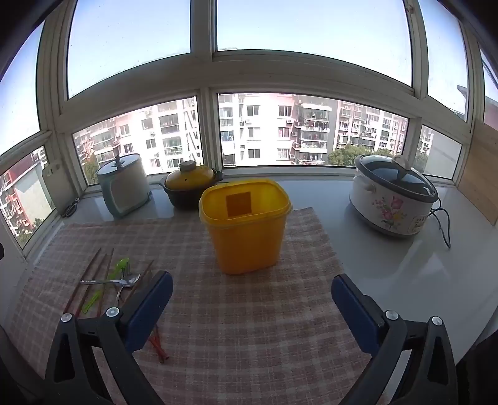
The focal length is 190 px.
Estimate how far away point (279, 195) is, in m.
0.343
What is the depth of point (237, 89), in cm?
51.4
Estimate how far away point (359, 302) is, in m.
0.075
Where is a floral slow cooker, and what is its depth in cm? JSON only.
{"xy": [392, 199], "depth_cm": 35.6}
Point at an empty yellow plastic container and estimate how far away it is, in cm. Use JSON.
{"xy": [246, 224], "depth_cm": 27.5}
